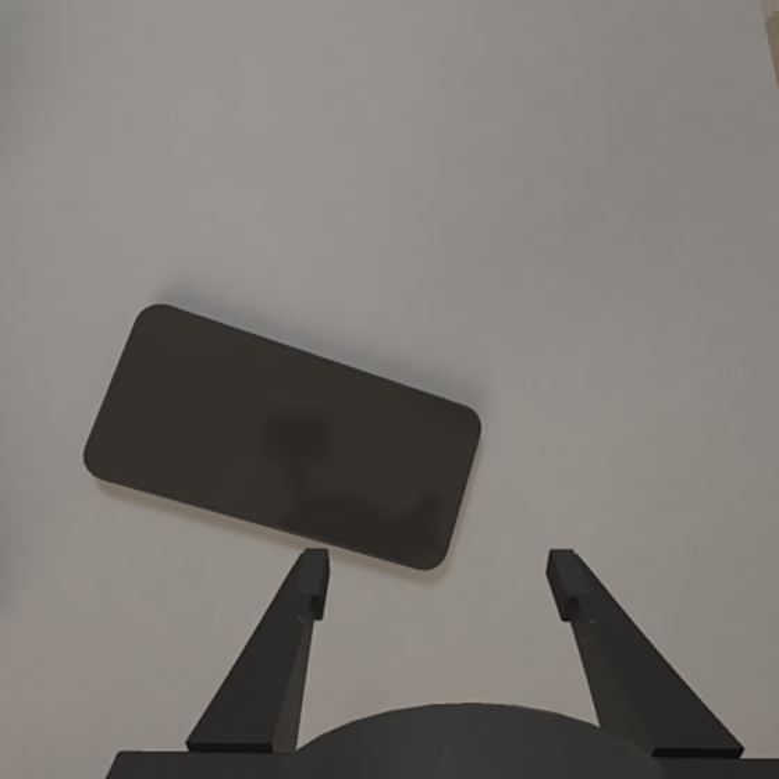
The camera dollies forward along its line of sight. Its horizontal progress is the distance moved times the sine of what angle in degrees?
11
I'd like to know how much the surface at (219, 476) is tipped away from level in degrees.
0
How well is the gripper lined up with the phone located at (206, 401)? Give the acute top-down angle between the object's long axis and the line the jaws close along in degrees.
18
